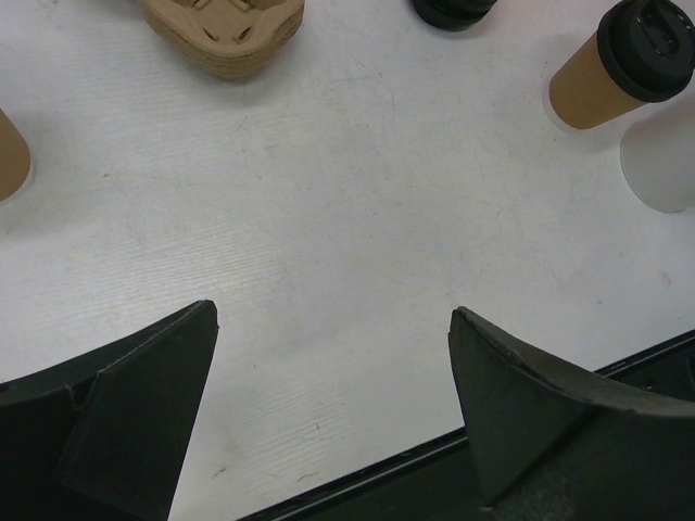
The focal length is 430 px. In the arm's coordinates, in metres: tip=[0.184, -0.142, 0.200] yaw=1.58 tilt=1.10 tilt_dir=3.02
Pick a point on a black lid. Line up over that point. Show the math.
Black lid: pixel (645, 37)
Where the gripper would land: (280, 333)
Error right in the picture ≈ 0.259 m
Error up in the picture ≈ 0.227 m
Picture right, in the arm's axes = (cos(yaw), sin(yaw)) = (cos(1.58), sin(1.58)) = (-0.009, 1.000)
Picture up, in the arm's axes = (-sin(yaw), cos(yaw)) = (-1.000, -0.009)
Move = error right × picture right + error up × picture up = 0.259 × (-0.009, 1.000) + 0.227 × (-1.000, -0.009) = (-0.229, 0.257) m
Goal = tip + move = (0.184, -0.142) + (-0.229, 0.257) = (-0.045, 0.115) m
Length of the move = √((-0.229)² + 0.257²) = 0.344 m
Already lined up (within 0.02 m)? 0.344 ≥ 0.02, so no
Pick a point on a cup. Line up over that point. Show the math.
Cup: pixel (635, 62)
Where the gripper would land: (280, 333)
Error right in the picture ≈ 0.252 m
Error up in the picture ≈ 0.207 m
Picture right, in the arm's axes = (cos(yaw), sin(yaw)) = (cos(1.58), sin(1.58)) = (-0.009, 1.000)
Picture up, in the arm's axes = (-sin(yaw), cos(yaw)) = (-1.000, -0.009)
Move = error right × picture right + error up × picture up = 0.252 × (-0.009, 1.000) + 0.207 × (-1.000, -0.009) = (-0.209, 0.250) m
Goal = tip + move = (0.184, -0.142) + (-0.209, 0.250) = (-0.025, 0.108) m
Length of the move = √((-0.209)² + 0.250²) = 0.326 m
Already lined up (within 0.02 m)? 0.326 ≥ 0.02, so no
